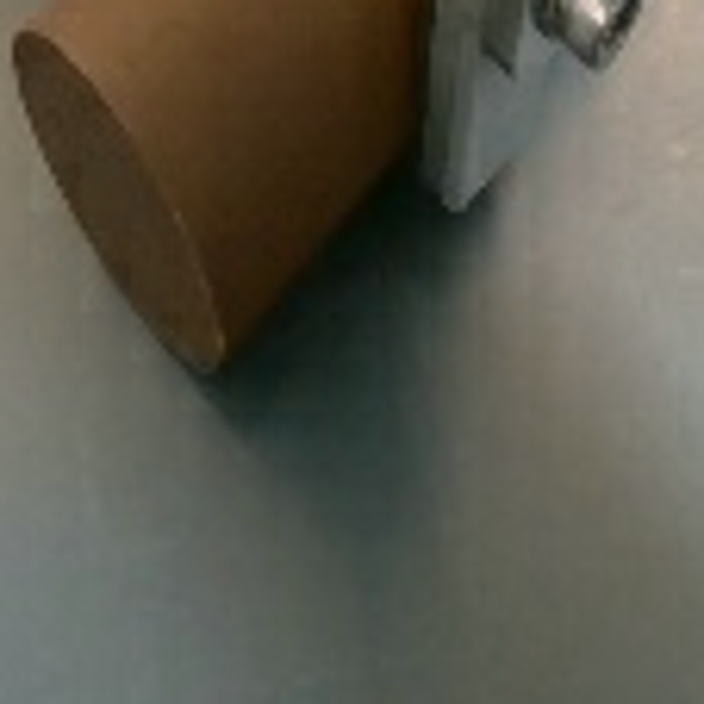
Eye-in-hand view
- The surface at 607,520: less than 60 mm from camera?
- no
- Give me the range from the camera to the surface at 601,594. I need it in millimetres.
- 127 mm
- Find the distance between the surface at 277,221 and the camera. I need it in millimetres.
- 126 mm
